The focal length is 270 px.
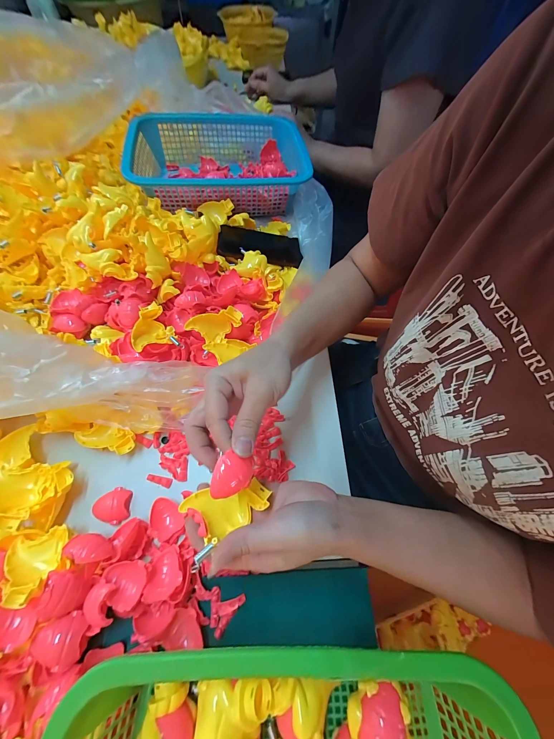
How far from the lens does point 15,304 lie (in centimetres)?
39.9

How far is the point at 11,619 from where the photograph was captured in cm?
24.4

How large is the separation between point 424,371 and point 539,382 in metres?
0.093

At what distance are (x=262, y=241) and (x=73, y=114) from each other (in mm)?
463

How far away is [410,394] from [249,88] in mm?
1032

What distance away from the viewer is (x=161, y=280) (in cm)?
41.6

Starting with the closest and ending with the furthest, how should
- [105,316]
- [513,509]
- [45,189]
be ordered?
[513,509] < [105,316] < [45,189]

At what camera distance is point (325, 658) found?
0.205m

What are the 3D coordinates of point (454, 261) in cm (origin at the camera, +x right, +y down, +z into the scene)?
(14.6, -8.9, 21.9)

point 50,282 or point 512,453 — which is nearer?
point 512,453

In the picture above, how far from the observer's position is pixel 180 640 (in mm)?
268

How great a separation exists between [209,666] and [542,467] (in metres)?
0.285

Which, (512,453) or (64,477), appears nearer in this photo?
(512,453)

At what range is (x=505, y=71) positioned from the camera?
160 millimetres

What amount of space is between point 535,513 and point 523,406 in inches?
2.89

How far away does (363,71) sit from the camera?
1.781ft

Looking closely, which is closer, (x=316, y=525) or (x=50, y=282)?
(x=316, y=525)

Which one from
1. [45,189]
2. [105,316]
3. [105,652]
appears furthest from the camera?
[45,189]

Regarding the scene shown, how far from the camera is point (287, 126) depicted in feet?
1.956

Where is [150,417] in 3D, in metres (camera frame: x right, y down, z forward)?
(-0.156, 0.059, 0.327)

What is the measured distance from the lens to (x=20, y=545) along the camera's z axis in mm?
282

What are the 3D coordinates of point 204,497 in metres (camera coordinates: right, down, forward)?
(-0.068, 0.120, 0.249)

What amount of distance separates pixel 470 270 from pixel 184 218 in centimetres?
44.7
